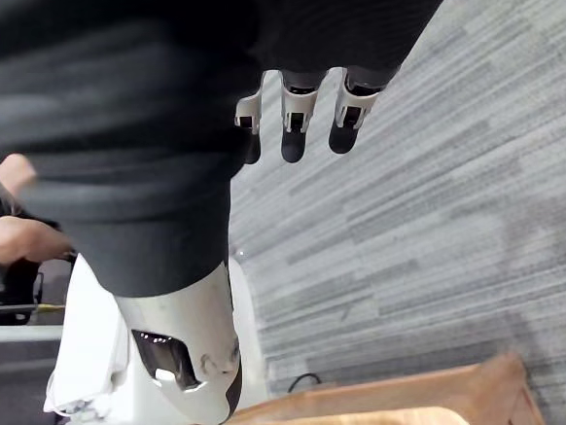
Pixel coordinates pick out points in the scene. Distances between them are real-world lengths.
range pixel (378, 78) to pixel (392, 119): 29 in
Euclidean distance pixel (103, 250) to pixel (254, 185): 42 in
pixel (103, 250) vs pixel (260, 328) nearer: Pixel (103, 250)
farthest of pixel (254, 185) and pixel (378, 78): Pixel (254, 185)
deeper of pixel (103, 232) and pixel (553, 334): Pixel (553, 334)
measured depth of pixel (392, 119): 31 in
